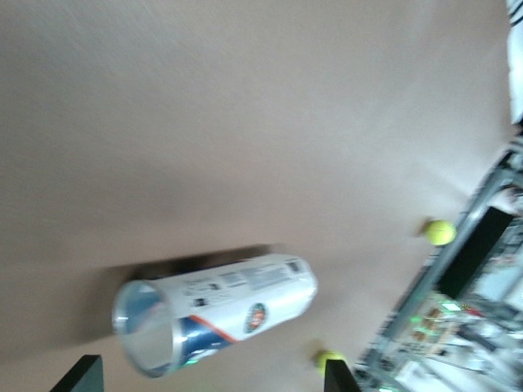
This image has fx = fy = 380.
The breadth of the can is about 6.5 centimeters.
